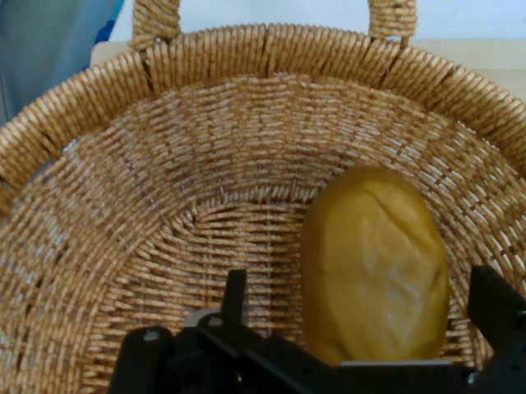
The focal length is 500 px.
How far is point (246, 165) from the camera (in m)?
0.24
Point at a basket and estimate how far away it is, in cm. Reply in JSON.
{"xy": [271, 58], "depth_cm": 20.2}
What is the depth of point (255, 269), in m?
0.23
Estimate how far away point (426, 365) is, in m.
0.11
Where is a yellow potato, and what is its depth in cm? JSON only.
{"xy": [374, 259], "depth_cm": 17.6}
